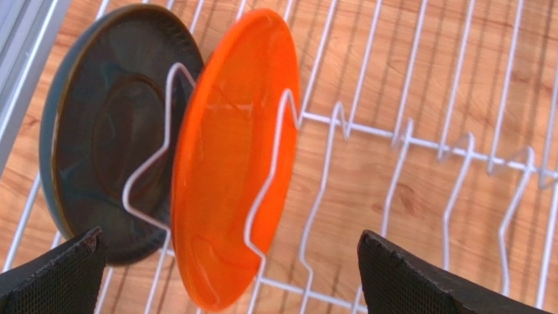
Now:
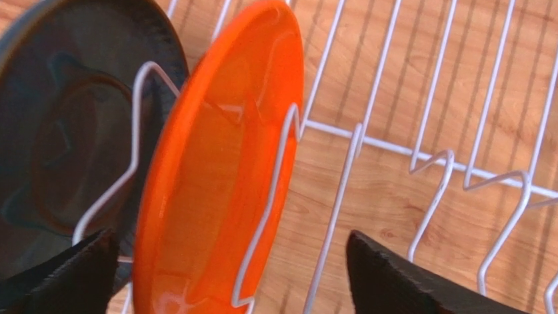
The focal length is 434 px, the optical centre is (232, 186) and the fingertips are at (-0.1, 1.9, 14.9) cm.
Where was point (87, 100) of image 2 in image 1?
[127, 96]
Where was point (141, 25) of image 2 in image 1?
[170, 38]
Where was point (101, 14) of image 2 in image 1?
[140, 28]
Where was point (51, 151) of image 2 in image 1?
[104, 136]
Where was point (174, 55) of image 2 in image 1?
[195, 64]
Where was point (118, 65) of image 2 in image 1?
[154, 66]
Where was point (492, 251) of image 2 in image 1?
[470, 219]
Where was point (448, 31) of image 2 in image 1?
[418, 37]
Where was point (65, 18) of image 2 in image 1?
[113, 33]
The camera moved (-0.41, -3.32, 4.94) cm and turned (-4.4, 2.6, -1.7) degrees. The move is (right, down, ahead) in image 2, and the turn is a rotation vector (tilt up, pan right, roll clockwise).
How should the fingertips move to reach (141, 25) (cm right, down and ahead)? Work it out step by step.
In image 1: (170, 38)
Lens distortion: small
Corrected for the turn = (170, 38) rotated by (4.4, -2.6, 1.7) degrees = (153, -4)
Disparity in y = -4 - 25 = -29 px
Pixels from centre = -4 - 186 = -190 px
Depth = (focal length · move down - pixels from centre · move ahead) / disparity = (434 · (-3.32) - (-190) · 4.94) / (-29) = (-1440.88 - (-938.6)) / (-29) = -502.28 / (-29) = 17.3 cm
Right of the camera = (x - centre x) · depth / focal length = (141 - 232) · 17.3 / 434 = -3.6 cm
Down from the camera = (y - centre y) · depth / focal length = (25 - 186) · 17.3 / 434 = -6.4 cm
Offset = (right, down, depth) - fingertips = (-3.6, -6.4, 17.3) - (-0.1, 1.9, 14.9) = (-3.5, -8.3, 2.4) cm
Between the fingers? no
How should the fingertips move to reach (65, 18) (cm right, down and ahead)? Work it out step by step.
In image 1: (113, 33)
Lens distortion: small
Corrected for the turn = (113, 33) rotated by (4.4, -2.6, 1.7) degrees = (93, -12)
Disparity in y = -12 - 18 = -30 px
Pixels from centre = -12 - 186 = -198 px
Depth = (focal length · move down - pixels from centre · move ahead) / disparity = (434 · (-3.32) - (-198) · 4.94) / (-30) = (-1440.88 - (-978.12)) / (-30) = -462.76 / (-30) = 15.4 cm
Right of the camera = (x - centre x) · depth / focal length = (65 - 232) · 15.4 / 434 = -5.9 cm
Down from the camera = (y - centre y) · depth / focal length = (18 - 186) · 15.4 / 434 = -6.0 cm
Offset = (right, down, depth) - fingertips = (-5.9, -6.0, 15.4) - (-0.1, 1.9, 14.9) = (-5.8, -7.9, 0.5) cm
Between the fingers? no
